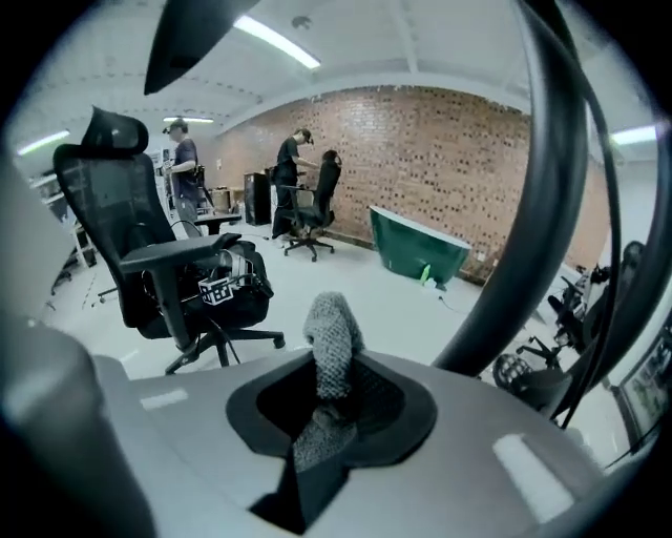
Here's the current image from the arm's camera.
Query: The brick wall @ (x=442, y=158) is how far from the camera in m? Answer in a sentence.
Result: I'd say 1.6 metres.
Query: Compare the grey knitted cloth @ (x=332, y=330) with the green tub @ (x=417, y=252): which one is closer to the camera? Answer in a sentence.
Result: That would be the grey knitted cloth.
Query: Is pixel (x=239, y=289) nearer the camera than pixel (x=209, y=229), or is it the reverse? Answer in a sentence.
Result: It looks like pixel (x=239, y=289) is nearer.
Query: Compare the depth of pixel (x=353, y=241) and pixel (x=425, y=246). Which is farther? Answer in a sentence.
Result: Pixel (x=353, y=241) is more distant.
Query: How far back from the lens is pixel (x=405, y=141) in m? Tell me briefly.
Result: Approximately 1.7 metres.
Query: What is the distance between the camera and pixel (x=231, y=154) in m? Tell me briefly.
Result: Around 3.2 metres.
Query: Work out how far pixel (x=349, y=211) is from the camera's viewpoint. Report lengths in m. Answer in a sentence.
Result: Pixel (x=349, y=211) sits about 2.5 metres away.
Query: Distance from pixel (x=231, y=154) to pixel (x=349, y=211) in m? Answer in a sentence.
Result: They're about 3.8 metres apart.
